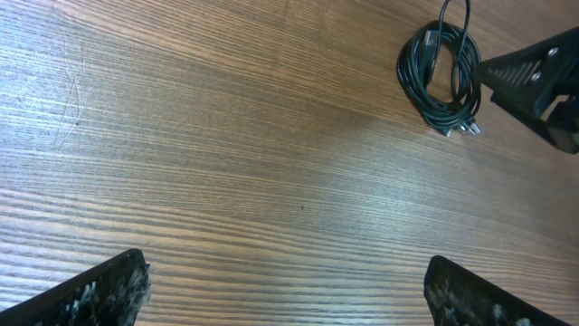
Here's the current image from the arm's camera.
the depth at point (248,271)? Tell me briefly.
Measured from the camera, point (248,271) is 25.7 cm away.
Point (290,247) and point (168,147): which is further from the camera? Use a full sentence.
Measured from the camera, the farther of point (290,247) and point (168,147) is point (290,247).
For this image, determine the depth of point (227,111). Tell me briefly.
The depth of point (227,111) is 24.7 cm.
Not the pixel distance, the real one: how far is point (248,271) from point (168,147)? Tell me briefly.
The distance separating point (248,271) and point (168,147) is roughly 12.5 cm.
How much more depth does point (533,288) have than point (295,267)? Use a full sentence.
Along the viewing axis, point (533,288) lies beyond point (295,267) by 12.8 cm.
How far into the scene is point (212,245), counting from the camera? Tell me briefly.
The z-distance from the camera to point (212,245) is 24.5 cm.
